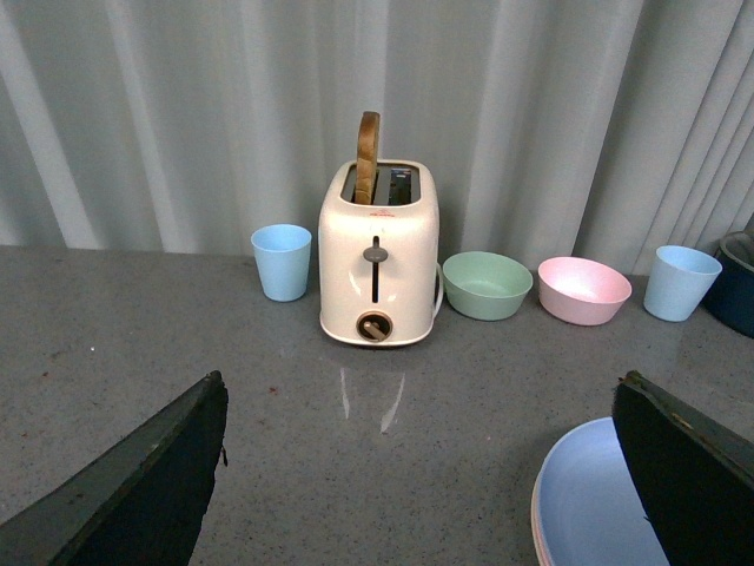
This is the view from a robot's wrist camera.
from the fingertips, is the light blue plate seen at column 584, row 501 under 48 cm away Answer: Yes
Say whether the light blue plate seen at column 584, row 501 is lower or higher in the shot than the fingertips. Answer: Lower
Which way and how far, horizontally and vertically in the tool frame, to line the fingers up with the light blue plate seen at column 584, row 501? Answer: Right by 16.3 cm and down by 27.3 cm
